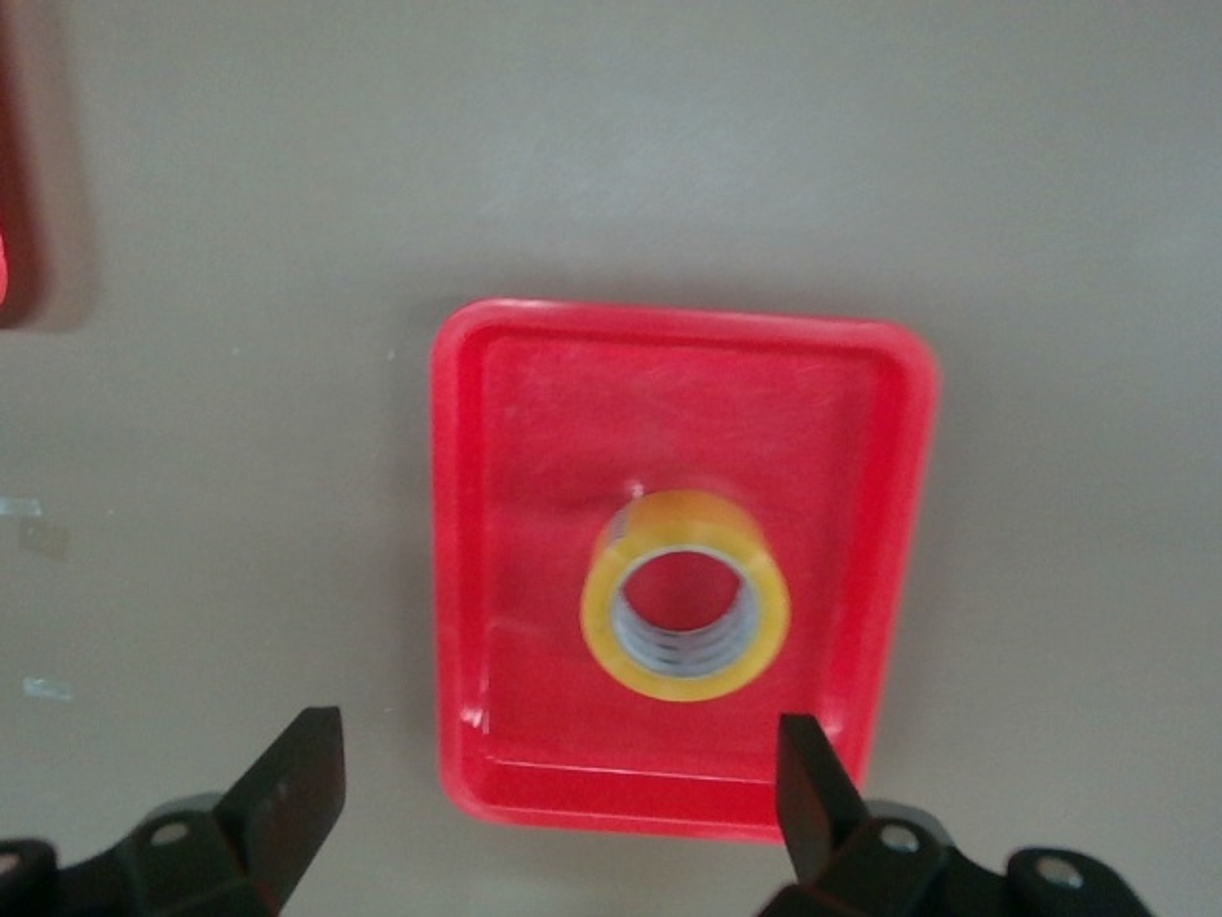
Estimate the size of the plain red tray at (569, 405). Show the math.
Actual span ≈ 26.3 cm
Edge pixels: (436, 557), (899, 584)
Apparent span = √((899 − 436)² + (584 − 557)²) = 464 px
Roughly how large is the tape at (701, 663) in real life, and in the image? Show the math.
Actual span ≈ 11.9 cm
Edge pixels: (685, 490), (685, 700)
Apparent span = 700 − 490 = 210 px
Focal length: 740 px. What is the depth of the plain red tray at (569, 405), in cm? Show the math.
Distance from the camera = focal length × actual span ÷ apparent span = 740 × 26.3 ÷ 464 = 41.9 cm
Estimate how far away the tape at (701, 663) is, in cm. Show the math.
Distance from the camera = focal length × actual span ÷ apparent span = 740 × 11.9 ÷ 210 = 41.9 cm
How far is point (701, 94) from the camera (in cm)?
37.0
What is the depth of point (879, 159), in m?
0.38
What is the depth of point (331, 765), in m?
0.14
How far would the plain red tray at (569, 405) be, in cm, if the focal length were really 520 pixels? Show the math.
Distance from the camera = focal length × actual span ÷ apparent span = 520 × 26.3 ÷ 464 = 29.5 cm
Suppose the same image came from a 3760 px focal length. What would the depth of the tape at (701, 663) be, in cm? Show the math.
Distance from the camera = focal length × actual span ÷ apparent span = 3760 × 11.9 ÷ 210 = 213.1 cm
